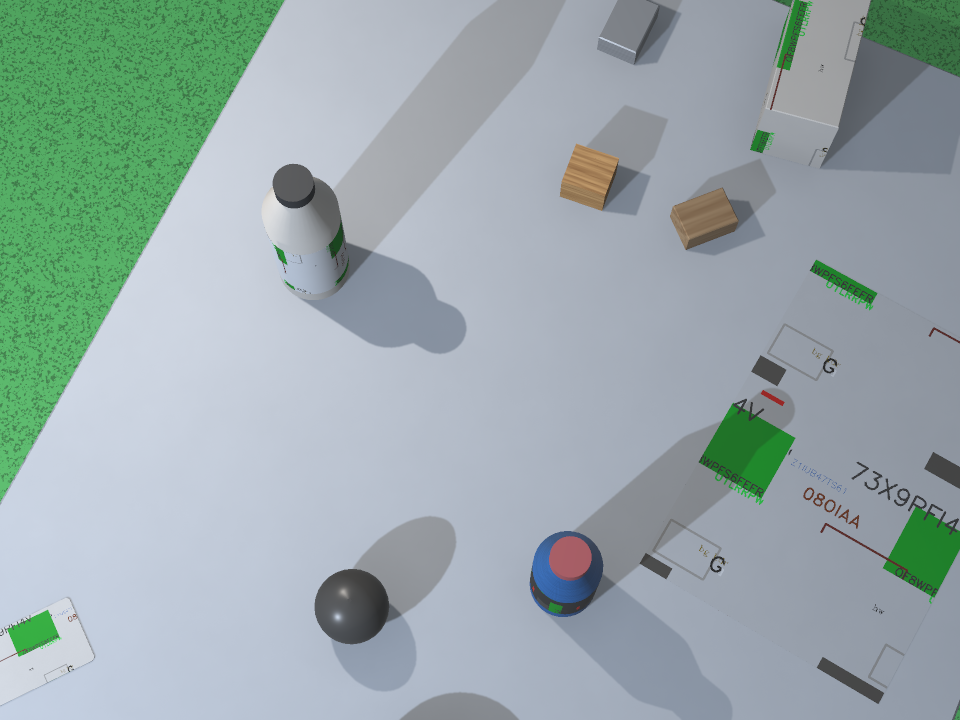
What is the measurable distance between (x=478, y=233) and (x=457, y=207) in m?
0.029

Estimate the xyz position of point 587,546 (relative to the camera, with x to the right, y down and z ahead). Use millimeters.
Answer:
(77, 134, 1226)

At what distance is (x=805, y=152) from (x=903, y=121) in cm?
10.1

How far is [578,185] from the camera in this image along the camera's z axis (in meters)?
1.397

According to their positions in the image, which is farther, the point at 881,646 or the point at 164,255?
the point at 164,255

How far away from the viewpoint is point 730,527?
1345mm

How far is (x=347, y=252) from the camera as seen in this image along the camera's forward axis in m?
1.380

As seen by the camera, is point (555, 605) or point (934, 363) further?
point (934, 363)

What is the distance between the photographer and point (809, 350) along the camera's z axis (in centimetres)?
138.9

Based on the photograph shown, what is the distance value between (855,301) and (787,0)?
90.5 centimetres

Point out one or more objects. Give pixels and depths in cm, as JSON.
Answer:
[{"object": "block", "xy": [628, 29], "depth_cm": 144.9}]

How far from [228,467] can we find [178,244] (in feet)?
0.644

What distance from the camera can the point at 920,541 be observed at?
134.2 cm

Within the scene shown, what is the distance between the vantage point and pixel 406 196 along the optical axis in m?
1.428

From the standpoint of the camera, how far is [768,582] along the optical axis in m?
1.332

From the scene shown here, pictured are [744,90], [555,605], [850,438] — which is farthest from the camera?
[744,90]

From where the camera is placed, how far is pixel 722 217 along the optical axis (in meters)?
1.397

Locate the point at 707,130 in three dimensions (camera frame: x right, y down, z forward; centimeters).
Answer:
(19.3, -19.5, 144.7)
